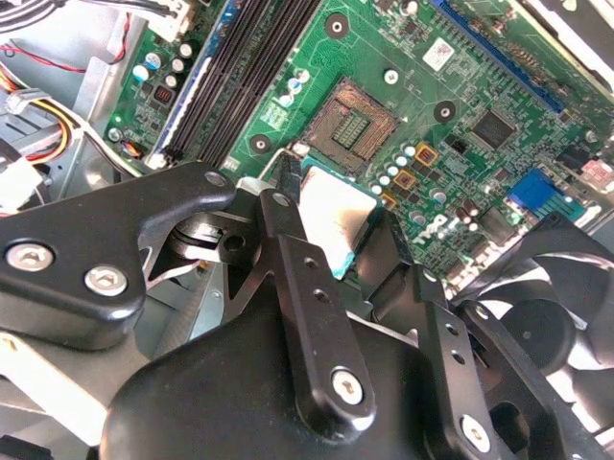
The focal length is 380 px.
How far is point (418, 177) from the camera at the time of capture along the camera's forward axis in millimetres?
232

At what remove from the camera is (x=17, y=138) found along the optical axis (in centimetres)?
22.8

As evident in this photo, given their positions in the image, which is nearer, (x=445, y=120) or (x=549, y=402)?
(x=549, y=402)

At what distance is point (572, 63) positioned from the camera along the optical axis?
0.132 m

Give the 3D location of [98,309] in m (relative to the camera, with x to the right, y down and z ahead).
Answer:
(-0.034, 0.013, 0.061)

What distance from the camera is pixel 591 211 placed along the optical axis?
0.671 ft

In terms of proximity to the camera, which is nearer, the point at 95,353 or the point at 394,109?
the point at 95,353

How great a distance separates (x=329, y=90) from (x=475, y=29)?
7.5cm

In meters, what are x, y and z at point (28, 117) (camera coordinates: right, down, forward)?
(-0.164, -0.065, 0.221)

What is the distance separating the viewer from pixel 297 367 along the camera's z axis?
6.7 cm

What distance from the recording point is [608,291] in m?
0.151

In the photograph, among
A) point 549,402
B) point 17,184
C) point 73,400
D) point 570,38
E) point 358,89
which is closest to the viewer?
point 73,400

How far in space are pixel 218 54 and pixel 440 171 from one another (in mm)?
142

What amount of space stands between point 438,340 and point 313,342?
0.038m

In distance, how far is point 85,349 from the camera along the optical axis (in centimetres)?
6.4

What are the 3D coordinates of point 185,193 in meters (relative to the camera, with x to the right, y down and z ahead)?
(-0.030, -0.009, 0.096)

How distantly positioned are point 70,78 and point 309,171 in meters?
0.168

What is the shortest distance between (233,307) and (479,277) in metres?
0.154

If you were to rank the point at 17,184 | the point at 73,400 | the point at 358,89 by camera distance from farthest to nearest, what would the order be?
the point at 358,89 → the point at 17,184 → the point at 73,400

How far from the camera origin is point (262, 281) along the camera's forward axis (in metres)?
0.092

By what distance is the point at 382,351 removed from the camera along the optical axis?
86 millimetres

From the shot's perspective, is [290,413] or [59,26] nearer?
[290,413]

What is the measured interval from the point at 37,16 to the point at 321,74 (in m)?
0.128
